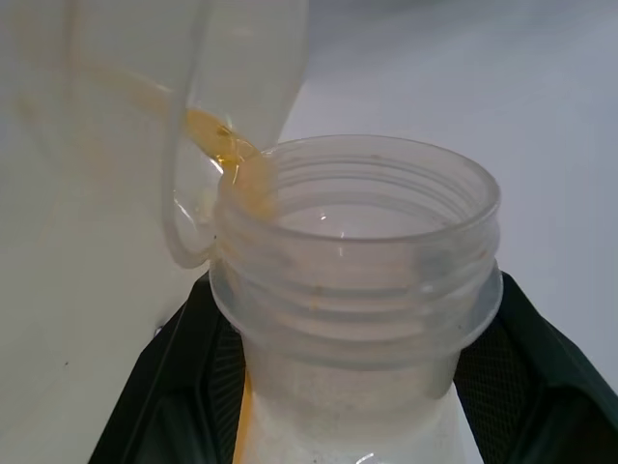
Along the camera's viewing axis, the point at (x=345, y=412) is 75 millimetres out.
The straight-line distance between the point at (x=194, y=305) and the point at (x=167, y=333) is 7 millimetres.
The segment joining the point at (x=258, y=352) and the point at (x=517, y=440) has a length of 47 millimetres.
